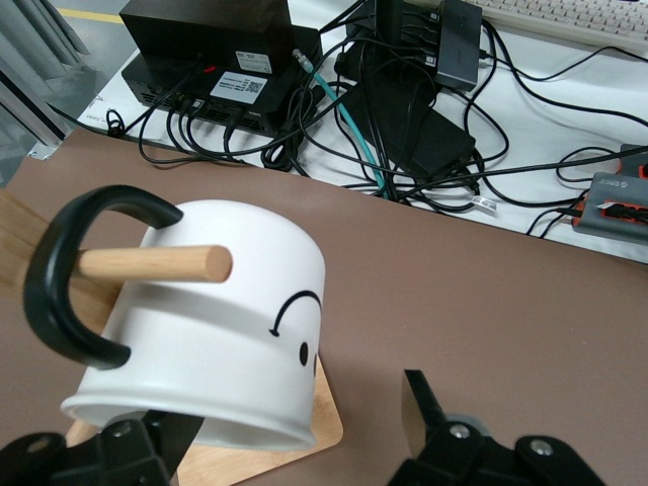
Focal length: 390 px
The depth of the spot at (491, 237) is 46 centimetres.
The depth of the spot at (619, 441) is 35 centimetres.
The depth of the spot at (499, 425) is 37 centimetres.
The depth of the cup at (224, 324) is 14 centimetres.
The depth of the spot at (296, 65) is 57 centimetres.
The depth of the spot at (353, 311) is 43 centimetres.
